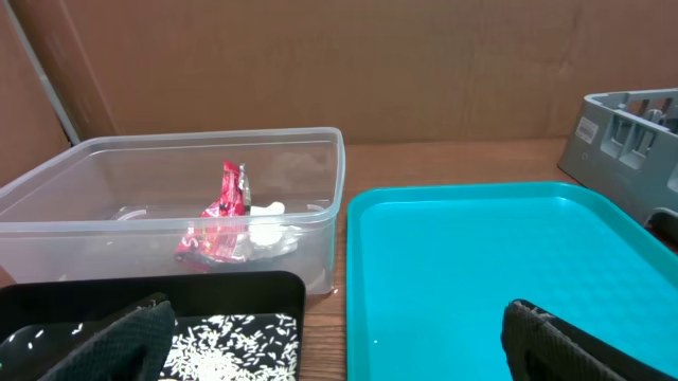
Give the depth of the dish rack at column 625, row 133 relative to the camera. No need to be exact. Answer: roughly 39 centimeters
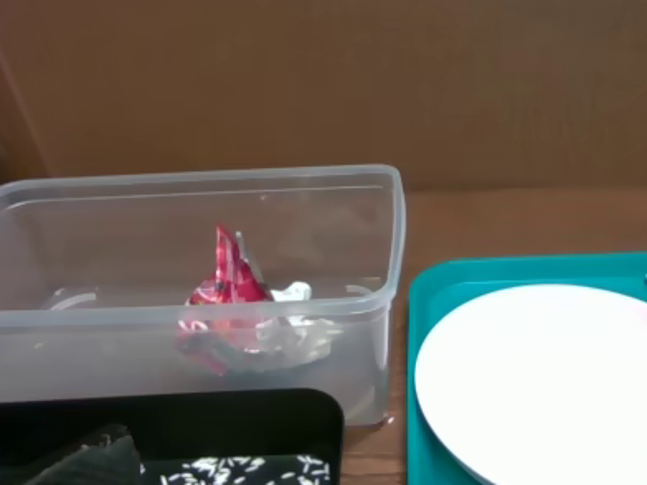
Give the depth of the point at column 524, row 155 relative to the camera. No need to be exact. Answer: roughly 57 centimeters
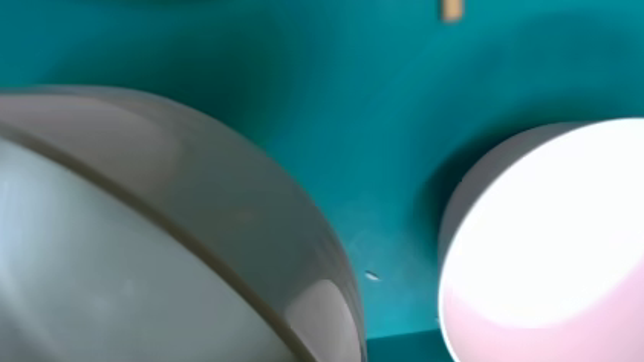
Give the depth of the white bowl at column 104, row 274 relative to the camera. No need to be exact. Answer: roughly 12 centimeters
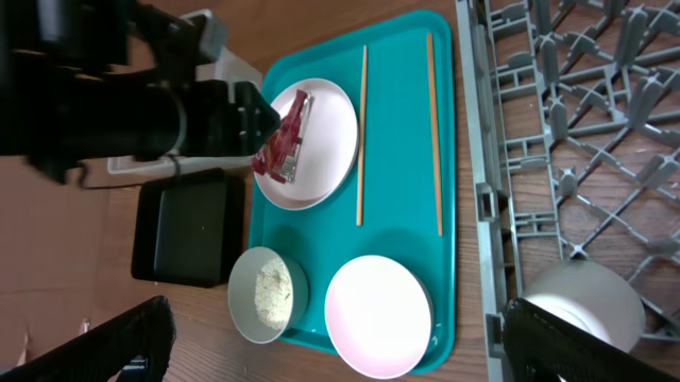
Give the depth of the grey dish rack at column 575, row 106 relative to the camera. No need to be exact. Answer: roughly 31 centimeters
